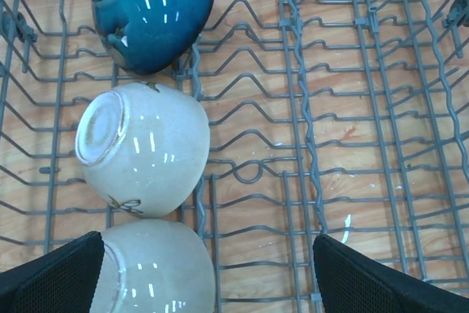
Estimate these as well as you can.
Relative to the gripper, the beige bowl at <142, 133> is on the left.
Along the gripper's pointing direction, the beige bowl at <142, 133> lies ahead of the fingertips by 4.1 in.
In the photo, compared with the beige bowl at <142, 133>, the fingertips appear lower.
